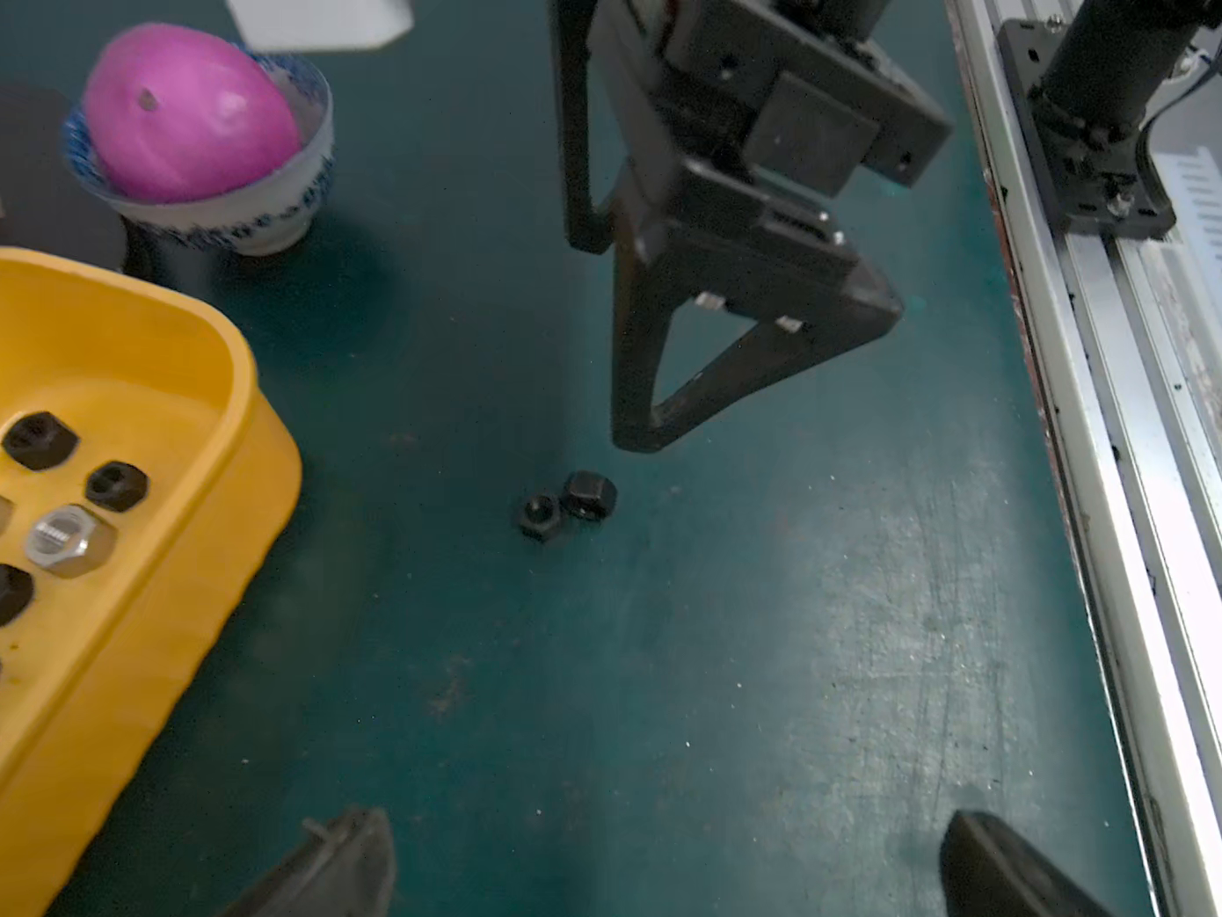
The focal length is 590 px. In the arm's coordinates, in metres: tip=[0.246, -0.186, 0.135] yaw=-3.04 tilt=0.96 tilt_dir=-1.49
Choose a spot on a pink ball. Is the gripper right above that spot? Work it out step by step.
Pink ball: pixel (197, 128)
Spot straight below the gripper: (656, 846)
Offset right in the picture ≈ -0.191 m
Offset up in the picture ≈ 0.244 m
Picture right, in the arm's axes = (cos(yaw), sin(yaw)) = (cos(-3.04), sin(-3.04)) = (-0.995, -0.101)
Picture up, in the arm's axes = (-sin(yaw), cos(yaw)) = (0.101, -0.995)
Move = offset right × picture right + offset up × picture up = -0.191 × (-0.995, -0.101) + 0.244 × (0.101, -0.995) = (0.215, -0.223) m
Target = tip + move = (0.246, -0.186) + (0.215, -0.223) = (0.461, -0.409) m
Length of the move = √(0.215² + (-0.223)²) = 0.310 m
Lined up (within 0.02 m)? 0.310 ≥ 0.02, so no
